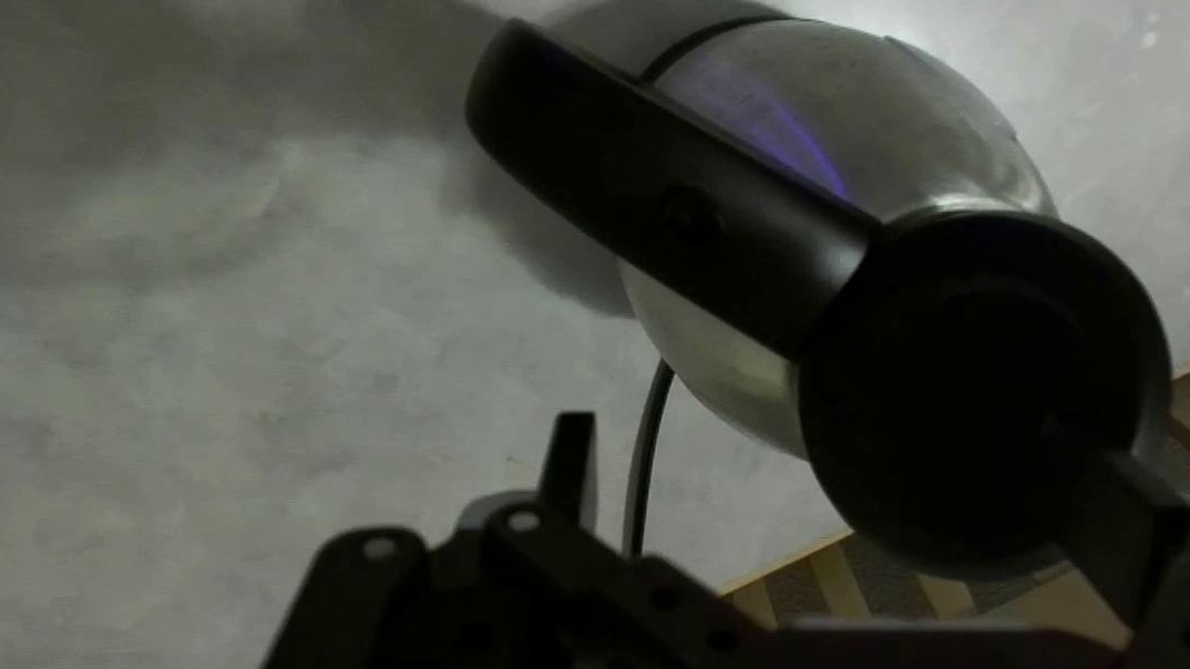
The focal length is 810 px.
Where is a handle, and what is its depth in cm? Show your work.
Position in the image: (726, 226)
Opposite edges: (615, 253), (697, 116)
Size in pixels = √((697 - 615)² + (253 - 116)²) = 160 px
True size ≈ 3.9 cm
Distance = focal length · true size / size in pixels = 810 · 3.9 / 160 = 19.7 cm
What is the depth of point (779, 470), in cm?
49.9
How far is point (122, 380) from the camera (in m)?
0.426
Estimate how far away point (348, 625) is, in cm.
9.2
